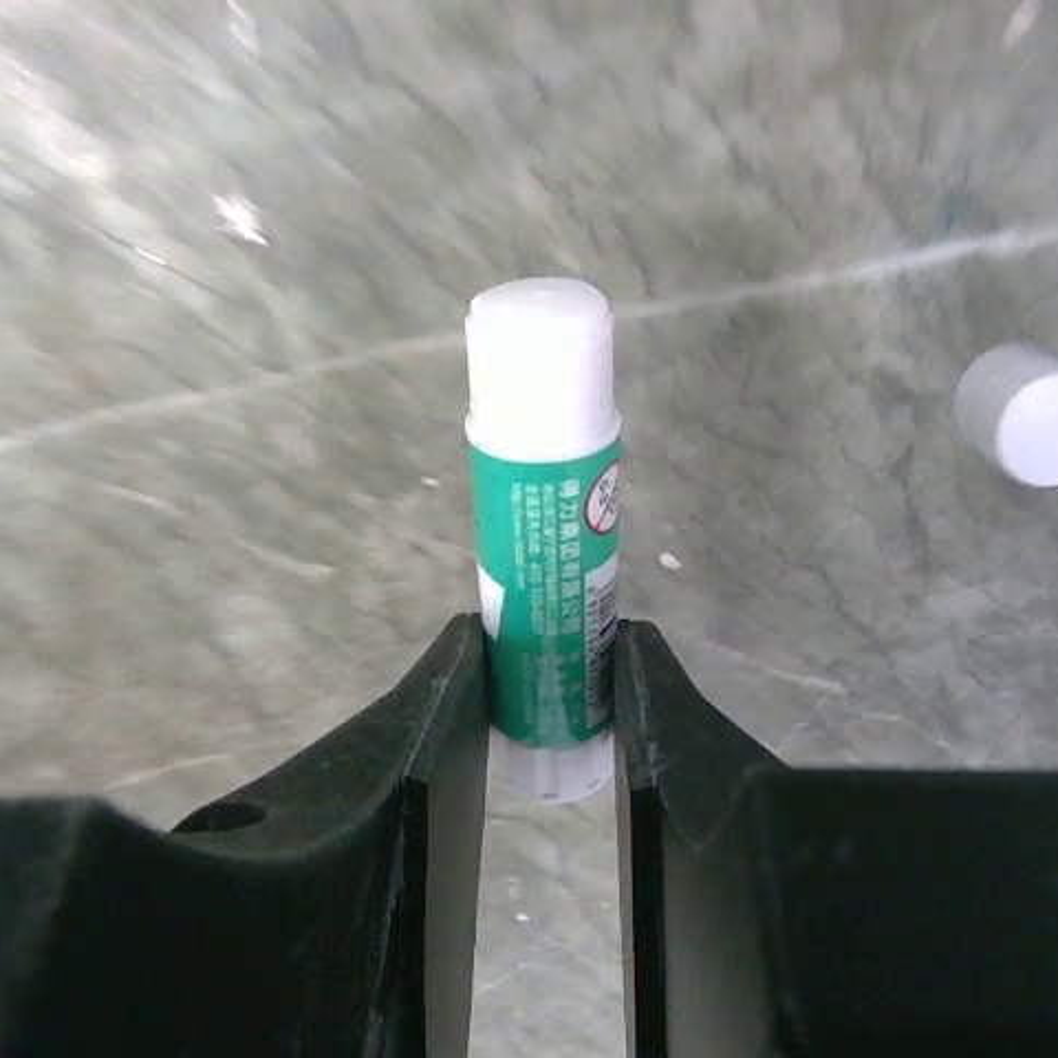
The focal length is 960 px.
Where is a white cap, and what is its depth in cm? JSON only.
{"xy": [1037, 408], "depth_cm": 15.4}
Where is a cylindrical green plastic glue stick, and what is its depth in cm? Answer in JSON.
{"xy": [536, 329], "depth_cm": 11.0}
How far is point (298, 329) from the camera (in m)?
0.17
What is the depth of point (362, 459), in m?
0.18
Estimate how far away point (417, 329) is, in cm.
16.9
